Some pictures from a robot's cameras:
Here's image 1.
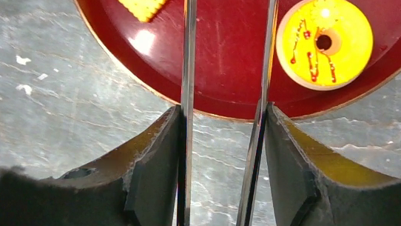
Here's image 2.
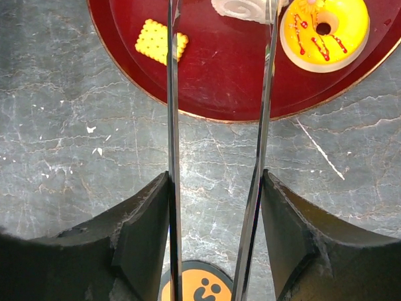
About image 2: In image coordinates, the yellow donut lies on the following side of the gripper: right.
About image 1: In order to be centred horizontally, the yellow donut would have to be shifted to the left.
